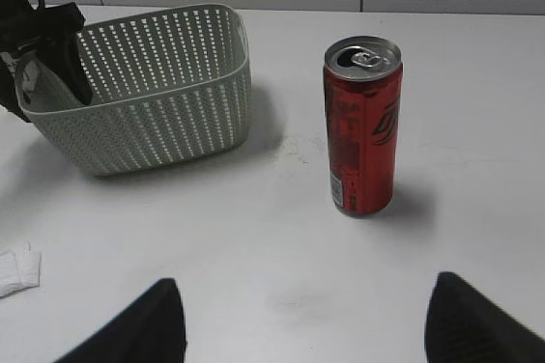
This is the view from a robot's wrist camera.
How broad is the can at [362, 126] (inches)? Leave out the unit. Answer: 2.0
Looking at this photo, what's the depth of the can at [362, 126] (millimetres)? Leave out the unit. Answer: 323
